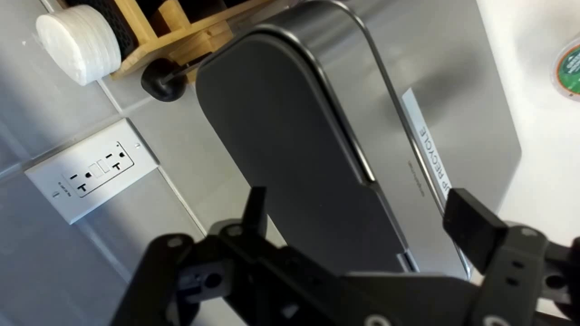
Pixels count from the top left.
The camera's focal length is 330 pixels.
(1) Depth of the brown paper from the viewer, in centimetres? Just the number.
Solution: Not in the image.
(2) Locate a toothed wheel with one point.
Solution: No toothed wheel in this image.
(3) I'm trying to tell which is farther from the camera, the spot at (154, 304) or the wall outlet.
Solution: wall outlet
